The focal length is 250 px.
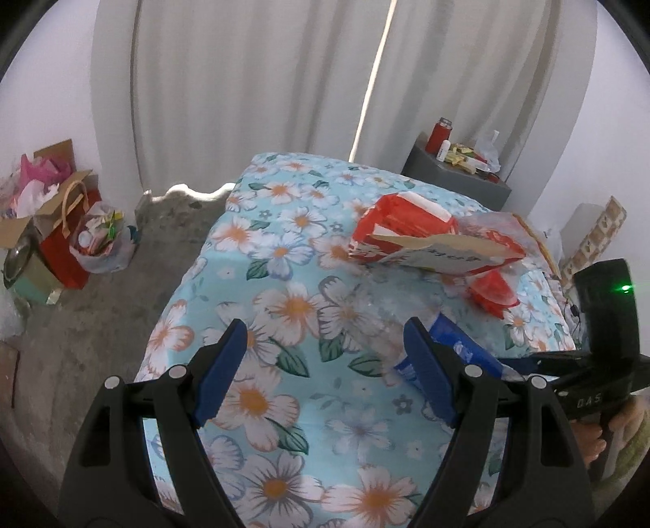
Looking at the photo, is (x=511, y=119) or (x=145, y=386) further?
(x=511, y=119)

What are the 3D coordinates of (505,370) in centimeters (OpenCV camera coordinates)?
(16.5, 10.3, 17.0)

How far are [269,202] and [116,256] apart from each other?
82.8cm

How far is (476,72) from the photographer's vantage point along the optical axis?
84.5cm

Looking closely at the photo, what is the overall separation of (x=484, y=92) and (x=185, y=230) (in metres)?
1.668

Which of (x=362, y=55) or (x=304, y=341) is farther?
(x=362, y=55)

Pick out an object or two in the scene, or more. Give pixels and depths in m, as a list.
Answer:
- grey side cabinet [459, 179]: 0.947 m
- floral tablecloth [284, 309]: 0.219 m
- red plastic cup [494, 291]: 0.280 m

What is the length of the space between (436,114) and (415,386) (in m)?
1.277

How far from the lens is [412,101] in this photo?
0.909 metres

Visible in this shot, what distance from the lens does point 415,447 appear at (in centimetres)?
14.9

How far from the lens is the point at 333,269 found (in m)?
0.269

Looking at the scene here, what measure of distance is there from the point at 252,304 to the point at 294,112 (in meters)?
0.986

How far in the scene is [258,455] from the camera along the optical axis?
0.426ft

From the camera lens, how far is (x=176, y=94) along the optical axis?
2.436 ft

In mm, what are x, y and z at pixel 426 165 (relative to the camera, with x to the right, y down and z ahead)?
(448, -416, 1003)

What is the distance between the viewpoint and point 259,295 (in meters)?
0.224

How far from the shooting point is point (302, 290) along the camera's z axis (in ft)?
0.787

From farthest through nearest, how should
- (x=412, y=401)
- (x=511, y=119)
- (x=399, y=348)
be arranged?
1. (x=511, y=119)
2. (x=399, y=348)
3. (x=412, y=401)
